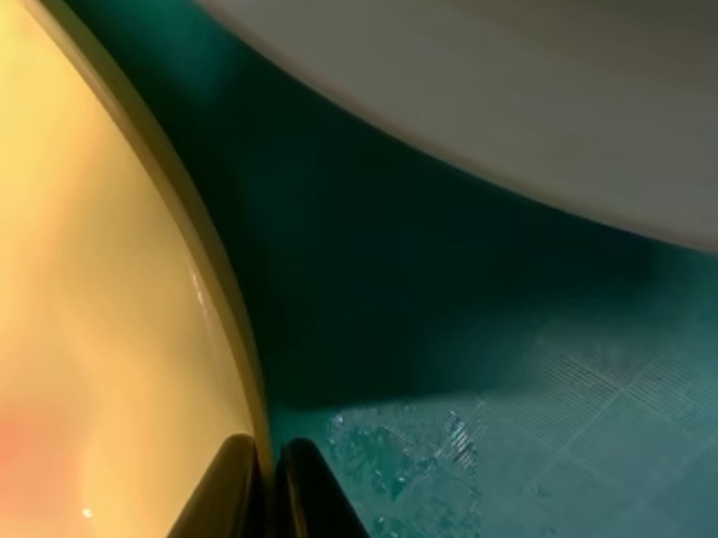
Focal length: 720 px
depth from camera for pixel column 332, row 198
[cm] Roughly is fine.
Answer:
Around 10 centimeters.
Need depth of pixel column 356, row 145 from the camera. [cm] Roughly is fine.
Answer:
9 centimeters.
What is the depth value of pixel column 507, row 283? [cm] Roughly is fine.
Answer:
Maybe 10 centimeters.
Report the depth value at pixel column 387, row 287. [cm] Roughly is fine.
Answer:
10 centimeters.
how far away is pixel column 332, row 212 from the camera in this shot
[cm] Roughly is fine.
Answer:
Roughly 10 centimeters from the viewpoint.
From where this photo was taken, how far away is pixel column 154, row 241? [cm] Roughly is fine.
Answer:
Looks like 10 centimeters.
